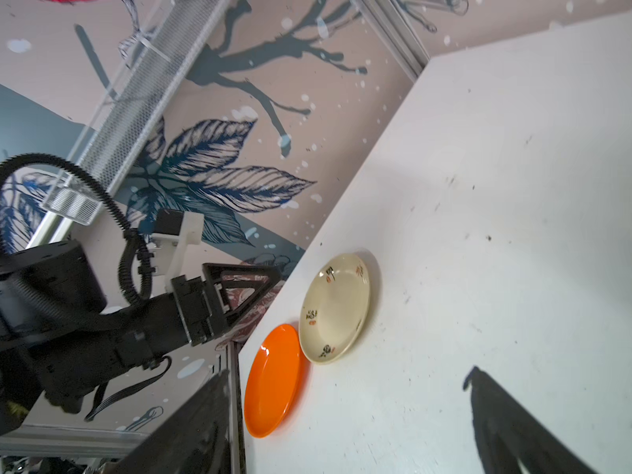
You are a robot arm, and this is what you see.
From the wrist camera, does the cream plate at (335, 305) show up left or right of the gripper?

left

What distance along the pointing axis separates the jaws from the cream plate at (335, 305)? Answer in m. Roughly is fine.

approx. 0.26 m

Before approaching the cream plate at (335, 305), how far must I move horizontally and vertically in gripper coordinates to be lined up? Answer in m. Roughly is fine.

left by 0.02 m and down by 0.19 m

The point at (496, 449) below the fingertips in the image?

yes

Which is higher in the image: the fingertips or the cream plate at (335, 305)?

the cream plate at (335, 305)

